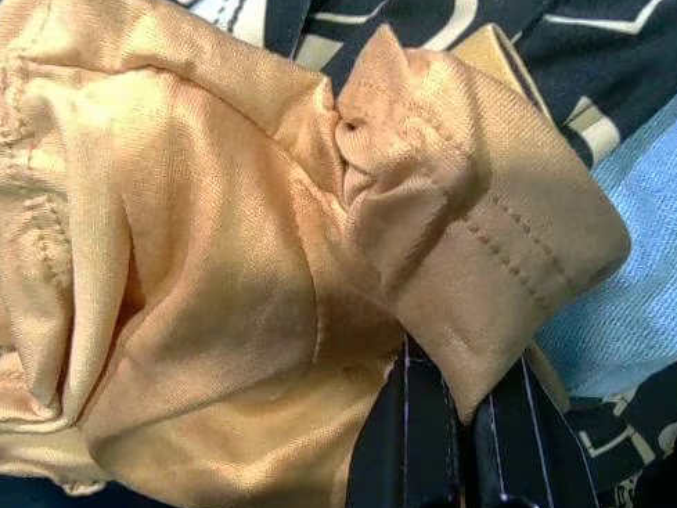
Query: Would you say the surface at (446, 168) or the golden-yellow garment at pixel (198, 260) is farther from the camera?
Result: golden-yellow garment at pixel (198, 260)
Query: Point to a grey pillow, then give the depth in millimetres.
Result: Not found.
